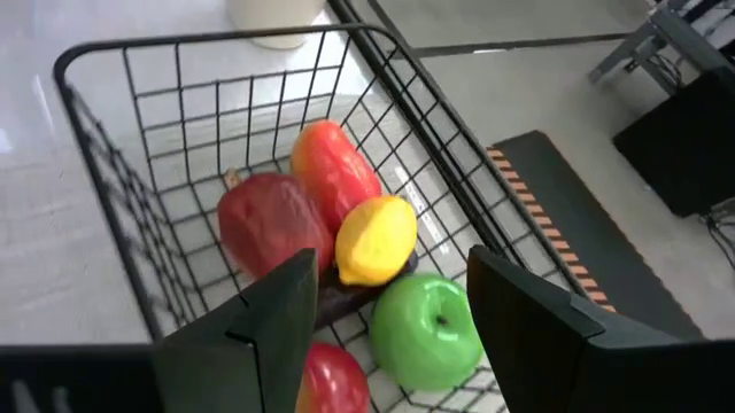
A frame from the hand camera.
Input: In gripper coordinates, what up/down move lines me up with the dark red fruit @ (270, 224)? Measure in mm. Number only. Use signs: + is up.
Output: -40
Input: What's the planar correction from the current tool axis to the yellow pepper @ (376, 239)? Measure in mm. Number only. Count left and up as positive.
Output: +4, -51
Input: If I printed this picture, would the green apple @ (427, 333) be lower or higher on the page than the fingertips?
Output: lower
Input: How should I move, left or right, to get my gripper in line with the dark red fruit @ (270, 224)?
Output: left
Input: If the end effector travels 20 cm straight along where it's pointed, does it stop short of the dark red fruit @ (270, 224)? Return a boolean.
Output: false
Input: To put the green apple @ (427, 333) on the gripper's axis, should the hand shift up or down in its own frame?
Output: down
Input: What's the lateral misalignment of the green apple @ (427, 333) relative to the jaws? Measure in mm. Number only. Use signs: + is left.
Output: -28
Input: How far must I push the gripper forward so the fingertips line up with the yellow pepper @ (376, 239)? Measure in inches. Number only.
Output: 5
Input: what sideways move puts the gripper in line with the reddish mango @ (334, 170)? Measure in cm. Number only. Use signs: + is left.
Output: +3
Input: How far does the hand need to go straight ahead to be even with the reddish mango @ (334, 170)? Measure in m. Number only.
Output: 0.18
